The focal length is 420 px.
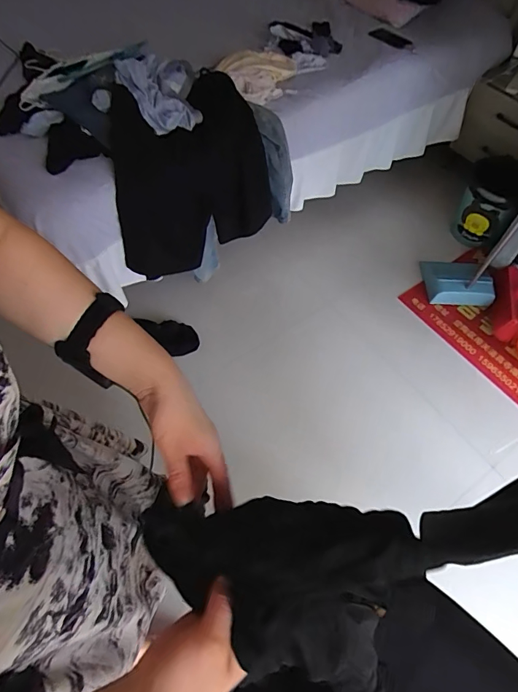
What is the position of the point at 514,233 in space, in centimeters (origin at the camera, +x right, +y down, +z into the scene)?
(100.3, -44.2, 165.8)

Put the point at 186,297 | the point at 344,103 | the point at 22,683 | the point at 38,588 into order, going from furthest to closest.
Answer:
1. the point at 186,297
2. the point at 344,103
3. the point at 38,588
4. the point at 22,683

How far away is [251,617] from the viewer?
319 mm

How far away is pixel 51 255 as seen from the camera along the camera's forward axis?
1.322 feet

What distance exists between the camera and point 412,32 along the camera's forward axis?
1.565 metres

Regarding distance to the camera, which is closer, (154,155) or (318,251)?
(154,155)

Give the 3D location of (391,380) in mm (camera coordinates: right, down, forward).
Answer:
(515, 132, 1638)

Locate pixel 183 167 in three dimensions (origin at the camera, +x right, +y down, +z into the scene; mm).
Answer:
(-213, -505, 1195)

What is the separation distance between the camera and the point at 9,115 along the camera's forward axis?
120.2 cm

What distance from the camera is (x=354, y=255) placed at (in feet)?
5.790

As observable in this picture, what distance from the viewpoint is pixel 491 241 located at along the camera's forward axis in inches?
69.86

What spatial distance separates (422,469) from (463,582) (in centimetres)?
46.8

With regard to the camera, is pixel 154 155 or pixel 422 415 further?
pixel 422 415

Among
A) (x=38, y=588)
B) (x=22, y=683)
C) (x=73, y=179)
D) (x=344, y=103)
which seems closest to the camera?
(x=22, y=683)

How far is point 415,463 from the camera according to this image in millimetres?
1521

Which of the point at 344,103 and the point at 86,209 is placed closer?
the point at 86,209

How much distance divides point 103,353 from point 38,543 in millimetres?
198

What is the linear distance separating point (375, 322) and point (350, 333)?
0.357 ft

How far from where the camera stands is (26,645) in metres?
0.420

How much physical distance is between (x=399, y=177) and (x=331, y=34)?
24.86 inches

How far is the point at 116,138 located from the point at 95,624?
1114 millimetres

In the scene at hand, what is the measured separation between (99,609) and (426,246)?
1755mm

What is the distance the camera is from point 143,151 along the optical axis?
1.170m
